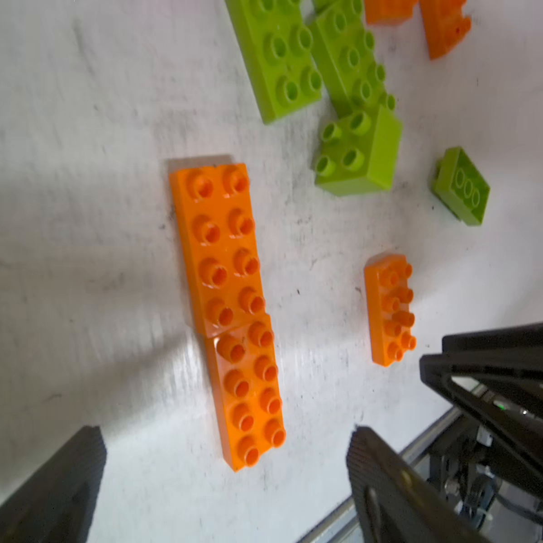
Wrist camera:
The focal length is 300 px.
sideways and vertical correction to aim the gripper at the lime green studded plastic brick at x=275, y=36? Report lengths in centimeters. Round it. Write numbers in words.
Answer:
two centimetres right, then eleven centimetres up
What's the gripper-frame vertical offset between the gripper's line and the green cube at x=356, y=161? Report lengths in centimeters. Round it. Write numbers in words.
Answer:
seven centimetres up
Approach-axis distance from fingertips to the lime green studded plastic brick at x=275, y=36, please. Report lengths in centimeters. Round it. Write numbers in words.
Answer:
eight centimetres
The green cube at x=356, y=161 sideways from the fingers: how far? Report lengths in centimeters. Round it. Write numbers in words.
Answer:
six centimetres right
